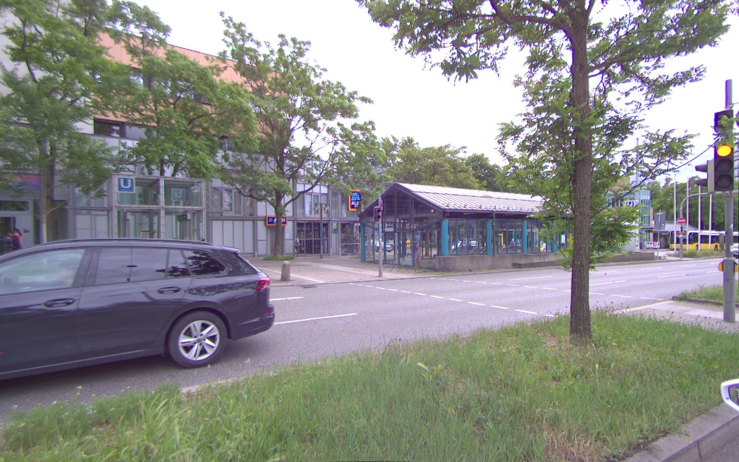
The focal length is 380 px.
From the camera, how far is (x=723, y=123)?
149 inches

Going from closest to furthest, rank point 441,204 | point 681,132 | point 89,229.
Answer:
point 681,132 < point 441,204 < point 89,229

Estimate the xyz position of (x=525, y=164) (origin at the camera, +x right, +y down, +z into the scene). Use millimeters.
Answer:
(2202, -956, 5441)

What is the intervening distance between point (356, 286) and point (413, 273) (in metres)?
5.21

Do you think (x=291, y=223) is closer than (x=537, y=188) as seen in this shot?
No

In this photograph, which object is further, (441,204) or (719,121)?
(441,204)

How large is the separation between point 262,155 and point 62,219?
13671 mm

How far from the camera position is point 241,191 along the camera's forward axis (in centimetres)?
2426

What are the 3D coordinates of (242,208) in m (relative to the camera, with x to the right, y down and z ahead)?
(-9.95, -1.88, 28.96)

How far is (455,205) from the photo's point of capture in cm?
1949

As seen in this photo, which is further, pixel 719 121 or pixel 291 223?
pixel 291 223

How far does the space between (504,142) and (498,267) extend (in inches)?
632

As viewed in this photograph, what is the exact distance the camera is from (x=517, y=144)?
4636 millimetres

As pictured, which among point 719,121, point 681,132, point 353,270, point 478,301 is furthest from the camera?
point 353,270

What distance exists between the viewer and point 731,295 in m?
8.56

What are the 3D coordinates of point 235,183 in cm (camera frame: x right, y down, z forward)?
(-1035, -366, 2860)

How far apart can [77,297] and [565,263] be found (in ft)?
17.4

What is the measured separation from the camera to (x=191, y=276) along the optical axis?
4.47 m

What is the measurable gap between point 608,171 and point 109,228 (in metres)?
14.3

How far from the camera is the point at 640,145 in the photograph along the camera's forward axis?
4830mm

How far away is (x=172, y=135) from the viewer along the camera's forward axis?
15.0m

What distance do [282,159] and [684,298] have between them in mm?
22394

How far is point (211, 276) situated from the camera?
460cm
